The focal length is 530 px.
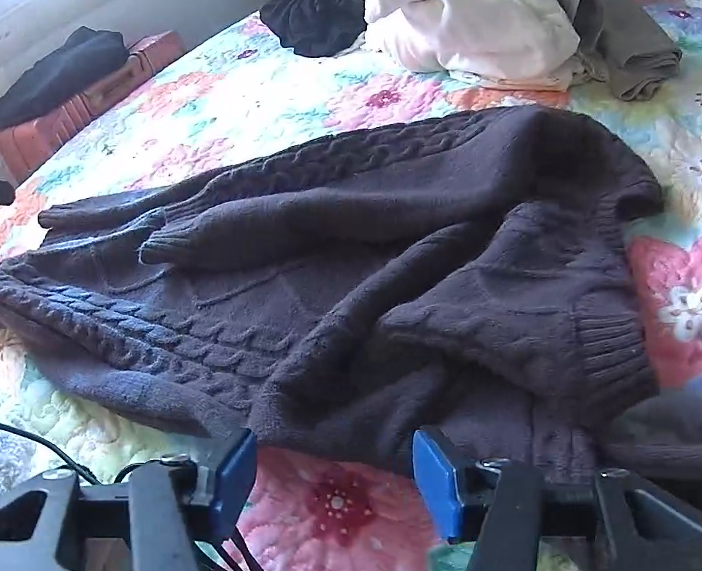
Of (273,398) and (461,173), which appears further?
(461,173)

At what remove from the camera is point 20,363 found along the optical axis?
45.7 cm

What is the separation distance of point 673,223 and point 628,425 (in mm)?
208

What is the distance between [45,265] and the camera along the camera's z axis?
0.507 m

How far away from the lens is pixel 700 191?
0.417m

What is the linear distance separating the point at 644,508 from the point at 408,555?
8.88 inches

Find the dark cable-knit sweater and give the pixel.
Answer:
(339, 279)

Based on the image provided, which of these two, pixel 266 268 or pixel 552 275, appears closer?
pixel 552 275

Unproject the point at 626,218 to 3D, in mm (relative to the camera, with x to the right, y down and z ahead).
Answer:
(230, -59, 410)

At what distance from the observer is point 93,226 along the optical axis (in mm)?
598

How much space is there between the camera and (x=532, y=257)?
371 mm

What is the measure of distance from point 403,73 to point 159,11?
99.0 centimetres

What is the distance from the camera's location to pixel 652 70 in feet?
1.814

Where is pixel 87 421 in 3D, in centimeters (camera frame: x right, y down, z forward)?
(-21.5, 10.8, 39.4)

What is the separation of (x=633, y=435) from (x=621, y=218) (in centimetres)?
20.3

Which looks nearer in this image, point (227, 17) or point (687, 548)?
point (687, 548)

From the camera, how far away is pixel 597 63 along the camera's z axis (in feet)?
1.897

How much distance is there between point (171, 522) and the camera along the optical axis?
0.071 meters
